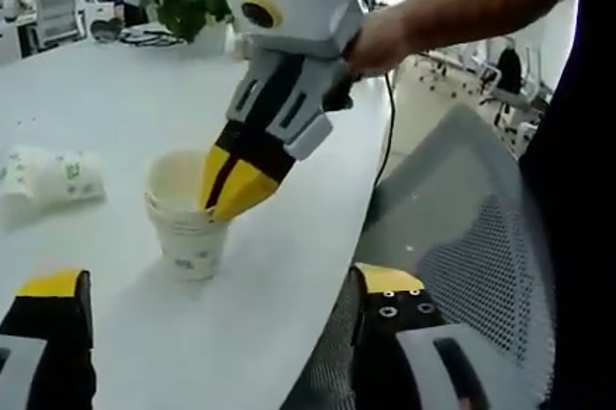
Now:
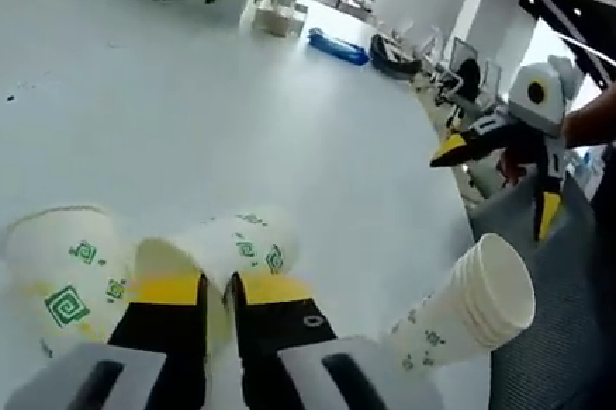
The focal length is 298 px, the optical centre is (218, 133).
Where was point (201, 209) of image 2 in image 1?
[107, 165]
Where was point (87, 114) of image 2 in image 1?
[72, 125]
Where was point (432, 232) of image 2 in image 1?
[301, 193]
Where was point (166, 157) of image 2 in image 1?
[103, 143]
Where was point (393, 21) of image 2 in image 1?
hidden
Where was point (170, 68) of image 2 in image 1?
[137, 95]
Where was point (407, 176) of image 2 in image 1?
hidden
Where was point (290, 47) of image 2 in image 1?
hidden
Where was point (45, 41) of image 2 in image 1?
[64, 87]
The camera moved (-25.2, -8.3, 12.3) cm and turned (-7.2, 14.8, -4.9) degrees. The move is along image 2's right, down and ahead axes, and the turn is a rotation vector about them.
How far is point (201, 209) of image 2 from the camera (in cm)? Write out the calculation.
In image 1: (107, 165)
Lens distortion: too large to triangulate
Depth ≈ 23.9 cm
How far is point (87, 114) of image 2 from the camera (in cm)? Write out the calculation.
In image 1: (72, 125)
Lens distortion: too large to triangulate
Depth ≈ 29.9 cm
